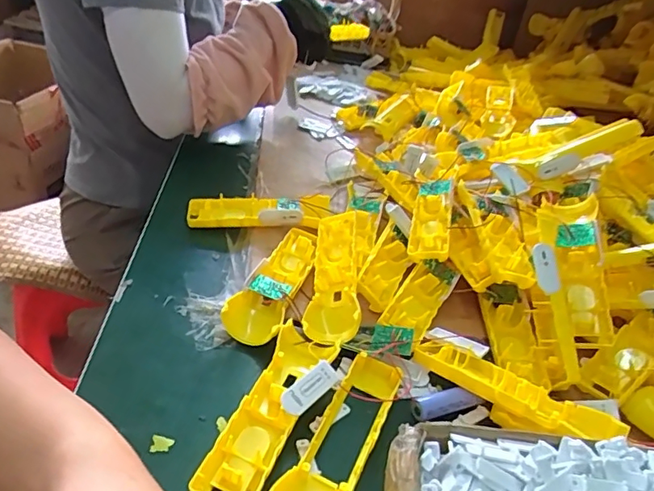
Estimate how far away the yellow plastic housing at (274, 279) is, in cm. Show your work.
Endpoints: (299, 228), (238, 342)
Physical size: about 12.6 cm
Size in the image = sqrt((299 - 238)^2 + (342 - 228)^2) = 129 px
Focal length: about 510 px
Distance = focal length * physical size / size in the image = 510 * 12.6 / 129 = 49.8 cm
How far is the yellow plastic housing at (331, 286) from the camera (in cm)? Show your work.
Endpoints: (331, 216), (331, 344)
Physical size: about 12.5 cm
Size in the image = 344 - 216 = 128 px
Distance = focal length * physical size / size in the image = 510 * 12.5 / 128 = 49.8 cm
